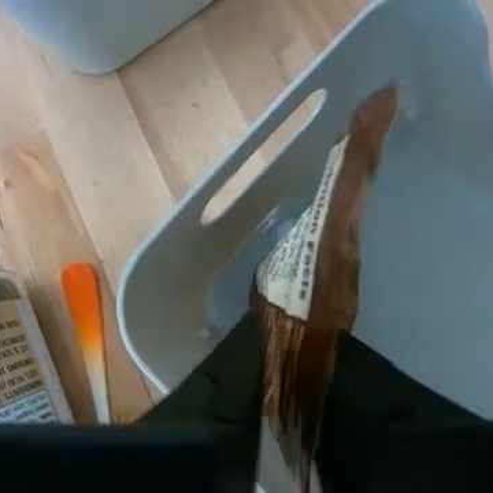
- If I want the fingers aimed exactly at the brown food packet at 325,260, how do I shift them without going forward? Report lengths in mm. A rough figure will do.
- 6 millimeters right and 25 millimeters up, roughly.
- Say whether the white bin at 482,260 is left of the gripper. (Y/N)
- N
- How far from the camera would you say the white bin at 482,260 is? Report lengths in mm. A rough figure will do.
- 188 millimeters, roughly.
